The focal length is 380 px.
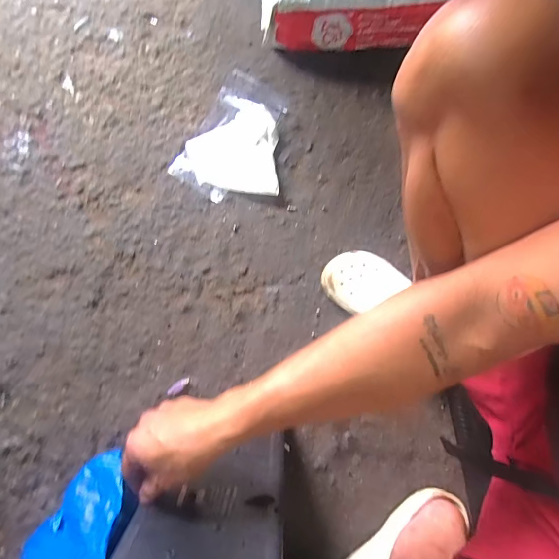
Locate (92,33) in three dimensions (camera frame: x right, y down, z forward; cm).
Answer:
(-40.0, -52.6, 81.7)

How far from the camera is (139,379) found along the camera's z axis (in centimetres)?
64.7

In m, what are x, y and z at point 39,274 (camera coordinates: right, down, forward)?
(-0.432, -0.009, 0.687)

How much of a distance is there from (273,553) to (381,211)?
22.46 inches

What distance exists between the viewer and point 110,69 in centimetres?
79.6

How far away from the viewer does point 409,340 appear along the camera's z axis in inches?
11.89

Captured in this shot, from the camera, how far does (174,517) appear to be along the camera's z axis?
1.266 feet

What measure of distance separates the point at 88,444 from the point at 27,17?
0.888 m

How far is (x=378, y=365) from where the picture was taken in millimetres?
311

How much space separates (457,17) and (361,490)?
24.29 inches

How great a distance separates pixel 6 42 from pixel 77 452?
842mm

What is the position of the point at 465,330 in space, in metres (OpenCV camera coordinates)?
(0.144, 0.039, 0.297)

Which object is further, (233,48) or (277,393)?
(233,48)

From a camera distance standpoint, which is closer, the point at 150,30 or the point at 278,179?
the point at 278,179

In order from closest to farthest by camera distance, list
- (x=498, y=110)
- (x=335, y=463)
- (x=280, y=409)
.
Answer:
(x=498, y=110), (x=280, y=409), (x=335, y=463)

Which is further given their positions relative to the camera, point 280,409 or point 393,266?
point 393,266

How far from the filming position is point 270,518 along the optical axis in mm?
385

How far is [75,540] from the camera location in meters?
0.530

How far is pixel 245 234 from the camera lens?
711 millimetres

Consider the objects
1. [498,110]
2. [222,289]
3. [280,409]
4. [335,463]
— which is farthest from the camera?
[222,289]

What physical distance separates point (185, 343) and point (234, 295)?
12.0 centimetres

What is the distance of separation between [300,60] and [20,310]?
2.418 feet

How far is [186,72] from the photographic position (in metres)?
0.785
